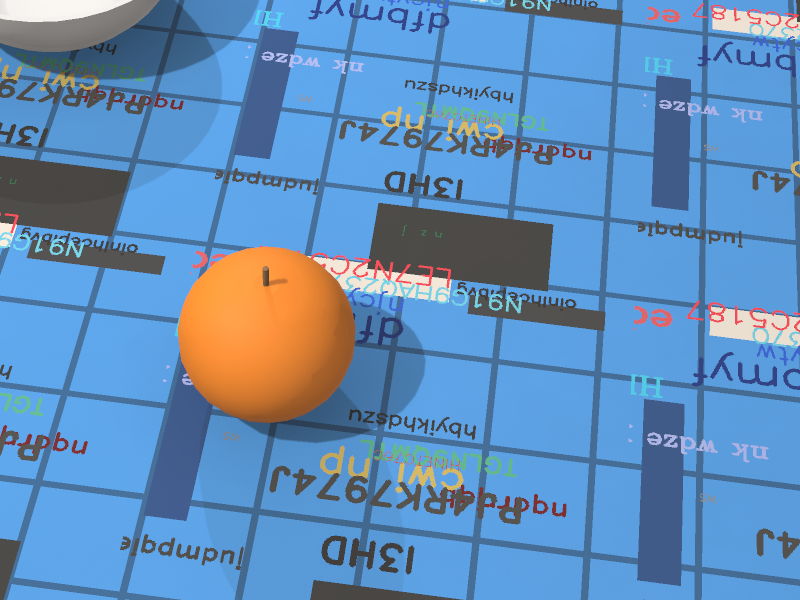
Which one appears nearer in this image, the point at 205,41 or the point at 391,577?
the point at 391,577

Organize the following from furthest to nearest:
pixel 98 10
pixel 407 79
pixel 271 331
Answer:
pixel 407 79 > pixel 98 10 > pixel 271 331

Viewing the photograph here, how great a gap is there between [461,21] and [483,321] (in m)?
0.196

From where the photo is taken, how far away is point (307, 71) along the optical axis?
0.849m

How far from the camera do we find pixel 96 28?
803 mm

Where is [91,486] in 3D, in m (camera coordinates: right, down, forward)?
(-0.128, 0.077, 0.694)

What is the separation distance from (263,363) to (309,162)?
0.170 m

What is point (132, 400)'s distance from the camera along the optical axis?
72.1cm

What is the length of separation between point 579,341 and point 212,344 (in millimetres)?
175

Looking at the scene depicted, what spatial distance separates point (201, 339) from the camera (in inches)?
26.62

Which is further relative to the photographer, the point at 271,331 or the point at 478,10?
the point at 478,10

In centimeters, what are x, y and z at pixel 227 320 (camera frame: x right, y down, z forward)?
(-6.9, 0.8, 67.1)

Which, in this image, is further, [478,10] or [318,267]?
[478,10]

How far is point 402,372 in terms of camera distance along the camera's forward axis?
737 mm

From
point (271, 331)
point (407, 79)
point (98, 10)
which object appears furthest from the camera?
point (407, 79)

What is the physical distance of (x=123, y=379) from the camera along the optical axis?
2.388 ft

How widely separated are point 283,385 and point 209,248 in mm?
124

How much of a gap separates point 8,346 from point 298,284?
14.5cm

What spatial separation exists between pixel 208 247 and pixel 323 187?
6.5cm

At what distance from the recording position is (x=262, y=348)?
668 millimetres

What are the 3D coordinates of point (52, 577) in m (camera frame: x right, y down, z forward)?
(-0.138, 0.111, 0.668)

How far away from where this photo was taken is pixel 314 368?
2.220ft

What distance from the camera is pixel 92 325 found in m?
0.745
